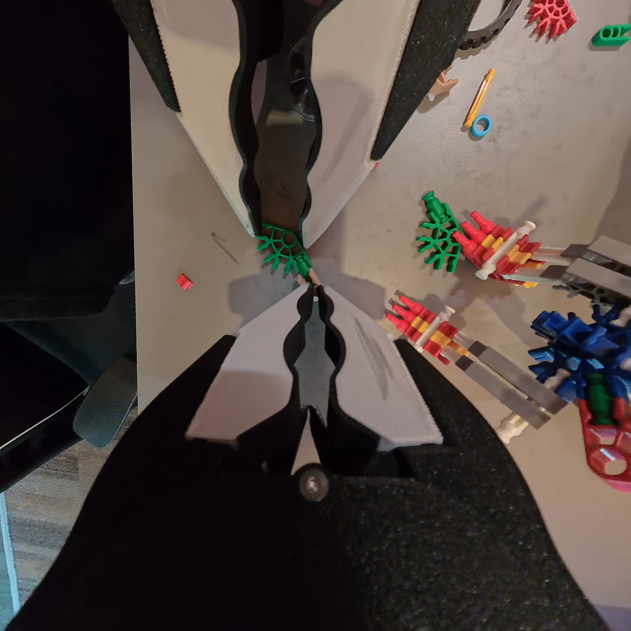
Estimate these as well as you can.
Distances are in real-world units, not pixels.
distance pixel (466, 447) to pixel (169, 564): 2.5 in
pixel (169, 564) depth estimate: 1.6 in
Distance (pixel (336, 305), pixel (337, 155)): 2.2 in
pixel (173, 145) observed depth: 5.9 in
